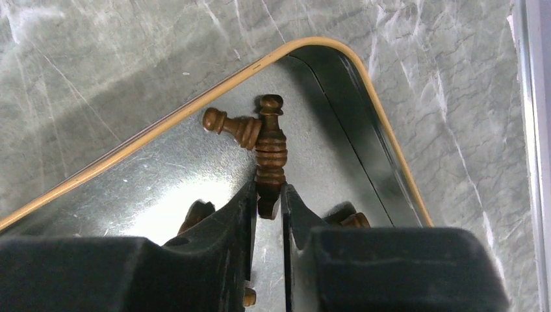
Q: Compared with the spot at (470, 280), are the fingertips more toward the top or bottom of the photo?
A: Top.
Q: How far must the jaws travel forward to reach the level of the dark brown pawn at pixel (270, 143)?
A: 0.5 in.
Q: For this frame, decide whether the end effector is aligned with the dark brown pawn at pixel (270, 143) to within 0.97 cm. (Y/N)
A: N.
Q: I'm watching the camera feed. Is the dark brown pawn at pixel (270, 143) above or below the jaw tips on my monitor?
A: Above.
